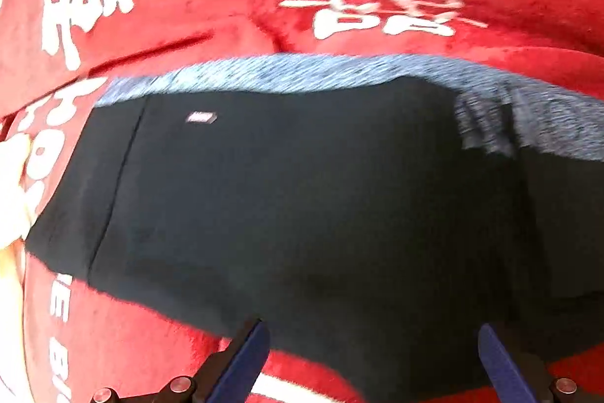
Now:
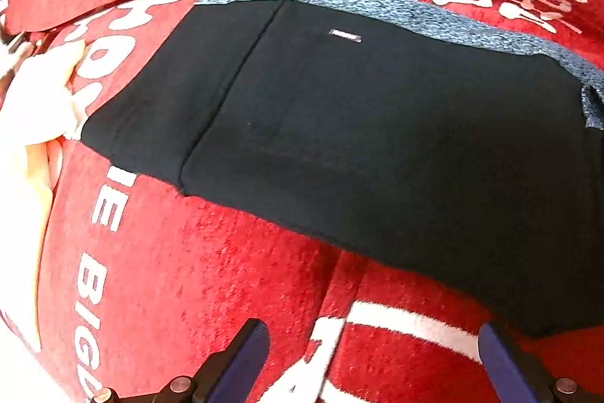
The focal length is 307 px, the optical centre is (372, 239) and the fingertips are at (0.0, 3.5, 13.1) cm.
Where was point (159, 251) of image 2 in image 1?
[95, 336]
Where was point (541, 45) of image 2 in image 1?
[404, 64]
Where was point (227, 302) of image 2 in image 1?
[146, 375]
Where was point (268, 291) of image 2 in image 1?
[171, 365]
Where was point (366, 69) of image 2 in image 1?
[224, 147]
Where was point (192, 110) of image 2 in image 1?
[92, 220]
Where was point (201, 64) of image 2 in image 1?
[96, 173]
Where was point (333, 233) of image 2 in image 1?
[201, 323]
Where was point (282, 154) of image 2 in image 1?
[158, 255]
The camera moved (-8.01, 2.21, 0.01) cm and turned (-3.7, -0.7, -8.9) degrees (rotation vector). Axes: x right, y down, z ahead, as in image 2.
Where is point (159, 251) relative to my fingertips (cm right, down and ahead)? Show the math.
Match in image 1: (95, 336)
Lens distortion: too large to triangulate
Depth by eye ≈ 14.9 cm
Right of the camera ≈ -12.6 cm
Down from the camera ≈ 0.7 cm
Offset = (right, down, depth) - fingertips = (-12.6, 0.7, 14.9) - (0.0, 3.5, 13.1) = (-12.6, -2.8, 1.8) cm
Between the fingers? no
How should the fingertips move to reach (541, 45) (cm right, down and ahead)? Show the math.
Match in image 1: (404, 64)
Lens distortion: too large to triangulate
Depth by eye ≈ 16.0 cm
Right of the camera ≈ 11.9 cm
Down from the camera ≈ -13.7 cm
Offset = (right, down, depth) - fingertips = (11.9, -13.7, 16.0) - (0.0, 3.5, 13.1) = (11.9, -17.2, 2.9) cm
Between the fingers? no
